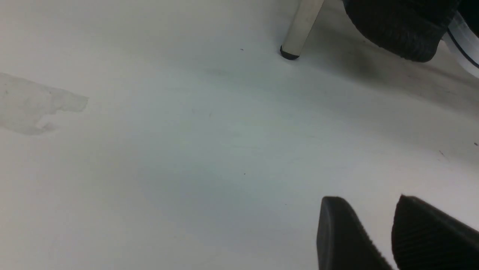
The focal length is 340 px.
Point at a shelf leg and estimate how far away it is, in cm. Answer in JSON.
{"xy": [299, 30], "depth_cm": 33.0}
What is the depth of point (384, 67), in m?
0.401
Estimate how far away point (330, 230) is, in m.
0.097
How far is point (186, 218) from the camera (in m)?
0.206
